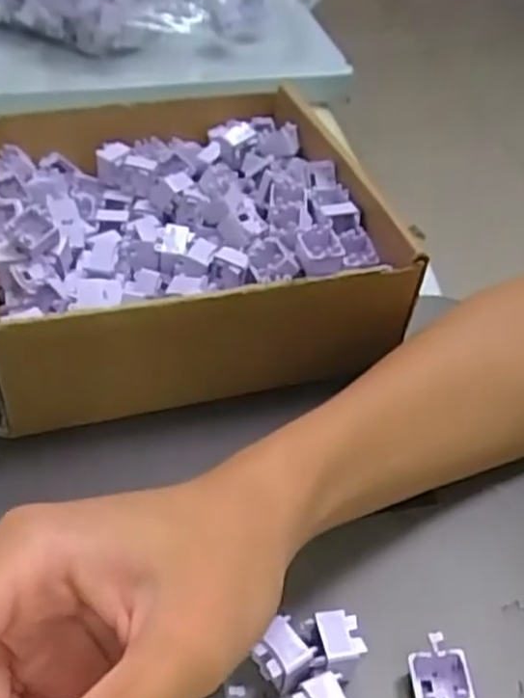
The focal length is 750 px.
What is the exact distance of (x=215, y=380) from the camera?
1.187 feet

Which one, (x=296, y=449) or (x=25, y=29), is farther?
(x=25, y=29)

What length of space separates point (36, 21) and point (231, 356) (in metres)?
0.39

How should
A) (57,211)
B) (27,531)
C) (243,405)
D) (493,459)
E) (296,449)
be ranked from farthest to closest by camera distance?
(57,211)
(243,405)
(493,459)
(296,449)
(27,531)

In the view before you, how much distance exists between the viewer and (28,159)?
0.46 metres

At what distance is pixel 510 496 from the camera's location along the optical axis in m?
0.34

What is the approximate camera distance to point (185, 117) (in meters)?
0.51

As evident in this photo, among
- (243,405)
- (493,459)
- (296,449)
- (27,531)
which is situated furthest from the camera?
(243,405)

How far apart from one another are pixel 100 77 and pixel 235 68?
0.11 m

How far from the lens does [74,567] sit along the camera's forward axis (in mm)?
185

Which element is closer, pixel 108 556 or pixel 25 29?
pixel 108 556

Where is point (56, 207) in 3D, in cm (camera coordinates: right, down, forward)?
(-11.4, -7.8, 41.7)

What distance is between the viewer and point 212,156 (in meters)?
0.47

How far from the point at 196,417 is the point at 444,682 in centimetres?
16.4

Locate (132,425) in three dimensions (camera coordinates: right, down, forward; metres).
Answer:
(-0.062, 0.037, 0.360)

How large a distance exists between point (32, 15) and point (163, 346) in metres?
0.39

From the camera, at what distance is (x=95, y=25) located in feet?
1.89

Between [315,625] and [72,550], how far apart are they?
0.12m

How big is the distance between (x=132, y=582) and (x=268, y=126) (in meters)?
0.35

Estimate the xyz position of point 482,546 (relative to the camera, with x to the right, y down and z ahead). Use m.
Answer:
(0.095, 0.085, 0.323)

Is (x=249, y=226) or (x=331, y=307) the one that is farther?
(x=249, y=226)

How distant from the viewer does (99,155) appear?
46.7cm

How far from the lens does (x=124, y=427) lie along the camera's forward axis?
359mm
